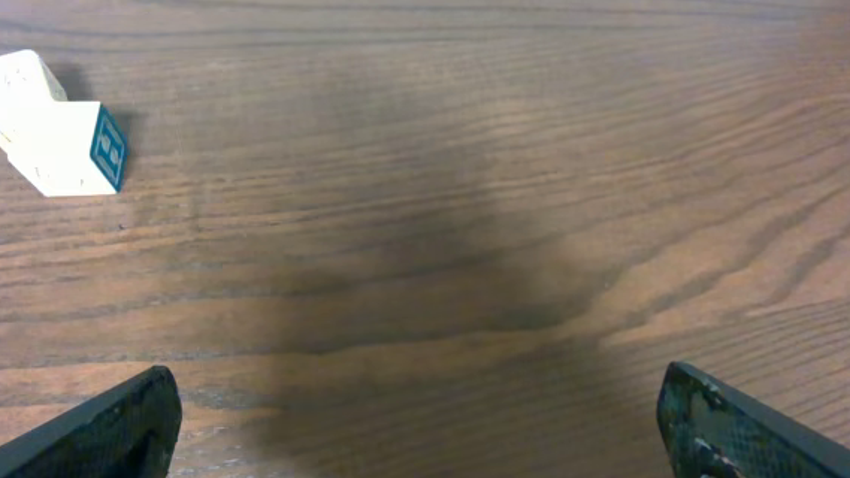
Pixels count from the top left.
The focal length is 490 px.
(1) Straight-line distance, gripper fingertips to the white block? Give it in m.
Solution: 0.189 m
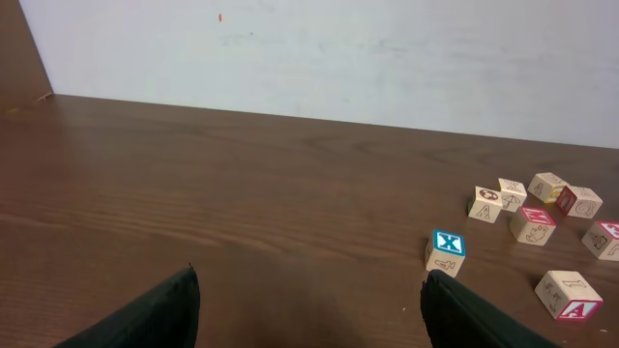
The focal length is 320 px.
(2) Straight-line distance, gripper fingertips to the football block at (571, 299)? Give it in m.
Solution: 0.281 m
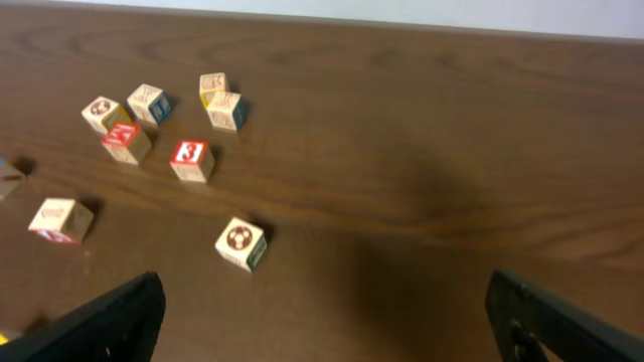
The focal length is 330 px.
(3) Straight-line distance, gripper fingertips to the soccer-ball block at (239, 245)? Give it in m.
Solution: 0.183 m
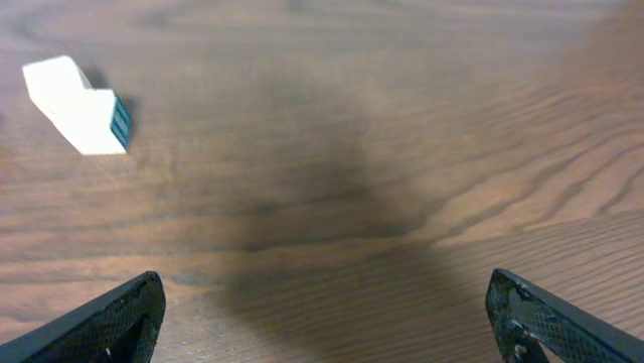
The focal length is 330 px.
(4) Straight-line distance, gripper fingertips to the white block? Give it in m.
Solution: 0.207 m
